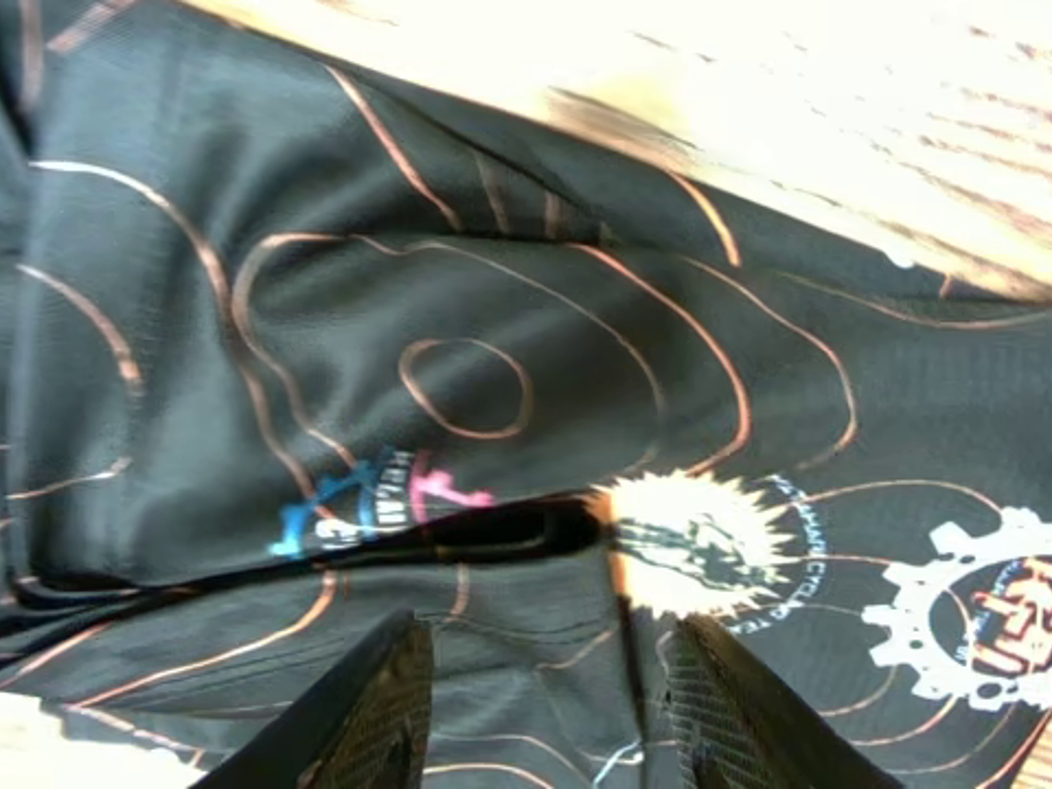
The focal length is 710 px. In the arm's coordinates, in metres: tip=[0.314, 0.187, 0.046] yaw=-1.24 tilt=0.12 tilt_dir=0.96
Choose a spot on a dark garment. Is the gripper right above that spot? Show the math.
Dark garment: at (283, 314)
Going straight down, the gripper lands at: (562, 515)
Gap right in the picture ≈ -0.047 m
Gap up in the picture ≈ 0.037 m
Picture right, in the arm's axes = (cos(yaw), sin(yaw)) = (cos(-1.24), sin(-1.24)) = (0.325, -0.946)
Picture up, in the arm's axes = (-sin(yaw), cos(yaw)) = (0.946, 0.325)
Move = gap right * picture right + gap up * picture up = -0.047 * (0.325, -0.946) + 0.037 * (0.946, 0.325) = (0.020, 0.056) m
Goal = tip + move = (0.314, 0.187) + (0.020, 0.056) = (0.334, 0.243) m
Length of the move = sqrt(0.020^2 + 0.056^2) = 0.059 m
Lined up (within 0.02 m)? 0.059 >= 0.02, so no
